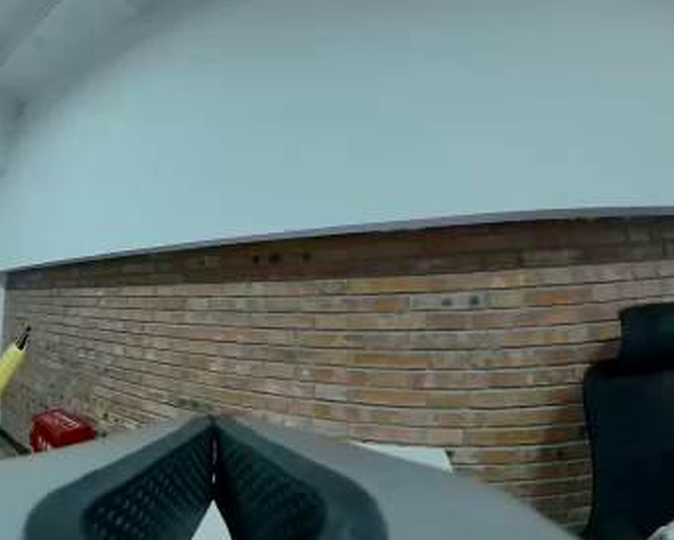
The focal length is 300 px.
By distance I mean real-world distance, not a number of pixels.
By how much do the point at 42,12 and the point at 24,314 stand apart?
2152 mm

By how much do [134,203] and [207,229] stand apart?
0.42 metres

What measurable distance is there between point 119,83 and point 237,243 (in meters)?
1.22

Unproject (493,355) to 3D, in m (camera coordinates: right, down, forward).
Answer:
(0.478, 0.249, 0.908)

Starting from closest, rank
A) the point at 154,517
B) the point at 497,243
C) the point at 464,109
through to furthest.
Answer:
the point at 154,517 → the point at 464,109 → the point at 497,243

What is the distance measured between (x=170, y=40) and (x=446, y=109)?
4.511 feet

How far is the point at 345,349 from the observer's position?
0.97 metres

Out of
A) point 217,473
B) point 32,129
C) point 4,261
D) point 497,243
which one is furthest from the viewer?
point 32,129

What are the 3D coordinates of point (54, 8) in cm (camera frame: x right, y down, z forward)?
(-159.5, -173.3, 91.2)

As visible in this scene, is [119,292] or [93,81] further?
[93,81]

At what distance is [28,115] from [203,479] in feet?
9.96

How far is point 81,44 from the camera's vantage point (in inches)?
49.50

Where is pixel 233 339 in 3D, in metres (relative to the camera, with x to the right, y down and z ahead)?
(-0.362, 0.261, 1.025)

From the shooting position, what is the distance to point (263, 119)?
0.97m

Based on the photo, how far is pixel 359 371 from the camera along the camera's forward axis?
956 millimetres

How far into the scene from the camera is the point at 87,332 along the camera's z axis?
1133 mm

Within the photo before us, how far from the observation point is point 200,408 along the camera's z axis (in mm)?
999

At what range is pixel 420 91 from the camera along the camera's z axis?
2.971 ft

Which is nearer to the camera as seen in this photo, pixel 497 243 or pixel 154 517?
pixel 154 517

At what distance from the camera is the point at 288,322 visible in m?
1.01

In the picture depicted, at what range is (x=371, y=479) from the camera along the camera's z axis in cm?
7.4

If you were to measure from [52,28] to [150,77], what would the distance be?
114.3 centimetres

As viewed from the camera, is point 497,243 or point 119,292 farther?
point 119,292
